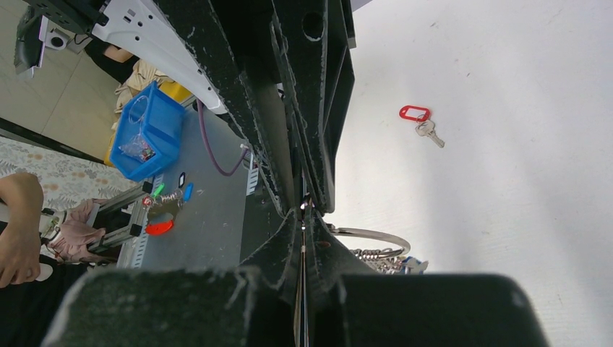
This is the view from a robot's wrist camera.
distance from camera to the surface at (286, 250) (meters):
0.09
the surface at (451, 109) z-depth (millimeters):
430
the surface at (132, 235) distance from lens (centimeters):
79
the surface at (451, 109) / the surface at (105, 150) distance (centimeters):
262
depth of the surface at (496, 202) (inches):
14
